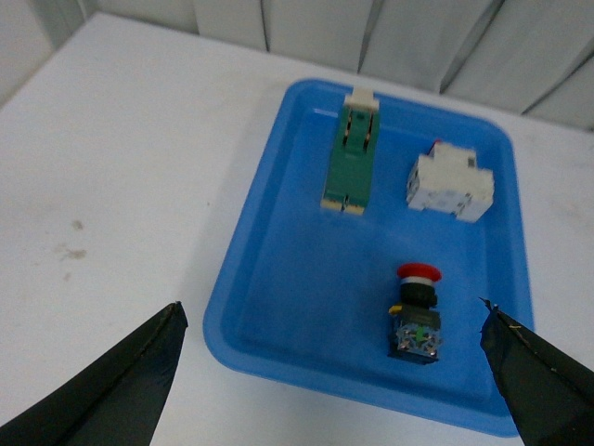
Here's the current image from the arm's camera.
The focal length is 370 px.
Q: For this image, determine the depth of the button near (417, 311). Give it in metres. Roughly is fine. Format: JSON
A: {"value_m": 0.29}
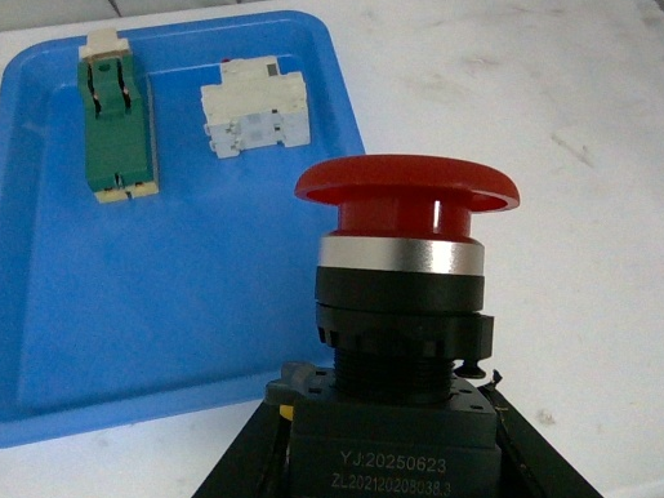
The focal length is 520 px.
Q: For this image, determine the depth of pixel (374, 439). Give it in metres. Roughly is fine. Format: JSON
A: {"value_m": 0.07}
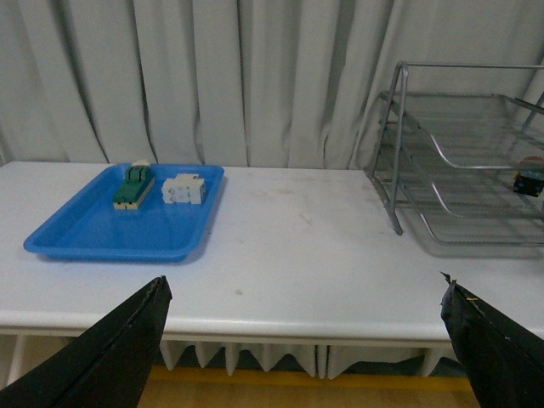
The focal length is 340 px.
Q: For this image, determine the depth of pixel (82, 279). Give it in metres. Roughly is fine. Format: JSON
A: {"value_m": 0.48}
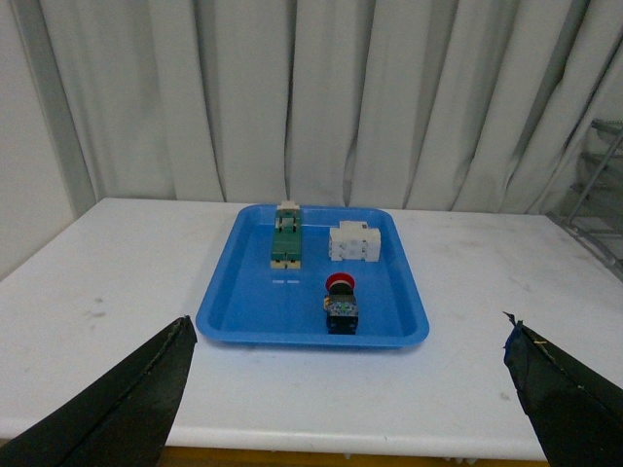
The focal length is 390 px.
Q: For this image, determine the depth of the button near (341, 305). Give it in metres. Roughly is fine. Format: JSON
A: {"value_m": 0.45}
